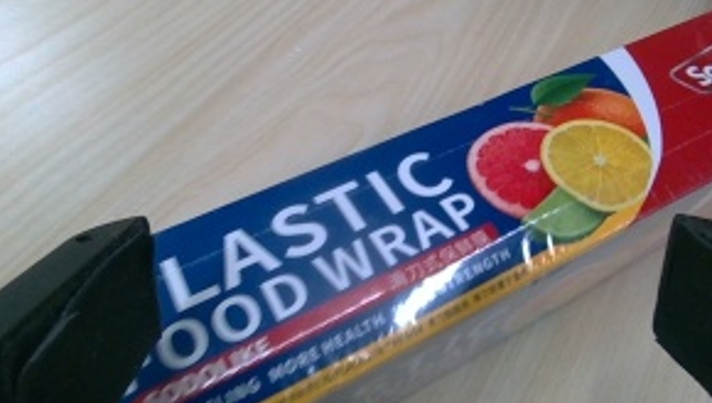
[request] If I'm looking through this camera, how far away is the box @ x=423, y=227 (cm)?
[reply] 12.5 centimeters
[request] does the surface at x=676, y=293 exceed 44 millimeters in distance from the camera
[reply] yes
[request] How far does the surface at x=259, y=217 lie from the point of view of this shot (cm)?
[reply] 12.3 centimeters
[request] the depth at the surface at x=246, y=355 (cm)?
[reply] 10.6 centimeters
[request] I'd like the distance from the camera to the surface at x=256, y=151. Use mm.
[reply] 196 millimeters
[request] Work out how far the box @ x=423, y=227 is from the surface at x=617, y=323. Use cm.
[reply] 8.9 centimeters
